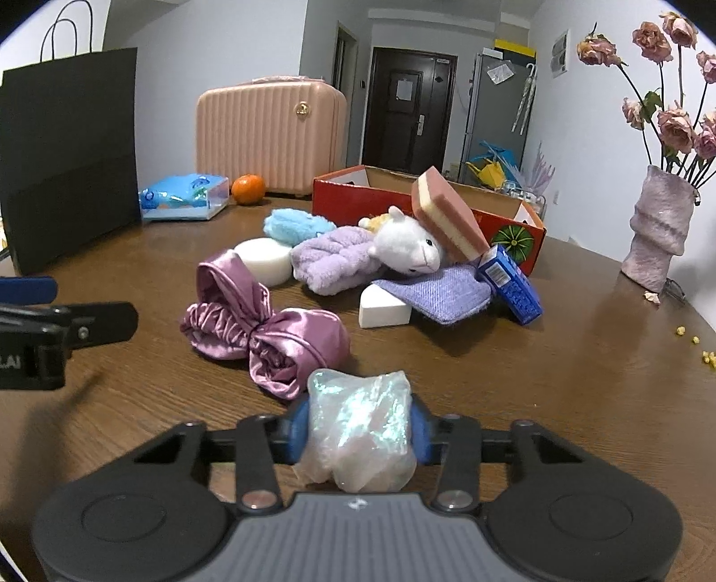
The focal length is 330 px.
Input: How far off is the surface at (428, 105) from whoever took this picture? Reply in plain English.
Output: Close to 3.87 meters.
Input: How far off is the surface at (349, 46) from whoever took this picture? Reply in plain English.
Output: Close to 3.04 meters.
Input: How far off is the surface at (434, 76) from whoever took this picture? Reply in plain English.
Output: Close to 3.60 meters.
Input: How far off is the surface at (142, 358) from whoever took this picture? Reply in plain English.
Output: Close to 0.21 meters.
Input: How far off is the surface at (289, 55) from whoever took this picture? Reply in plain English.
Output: Close to 2.08 meters.
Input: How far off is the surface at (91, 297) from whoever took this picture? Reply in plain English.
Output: Close to 0.27 meters.
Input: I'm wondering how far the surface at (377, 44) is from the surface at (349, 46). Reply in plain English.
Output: 0.78 meters
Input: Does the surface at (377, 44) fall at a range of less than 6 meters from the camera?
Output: yes
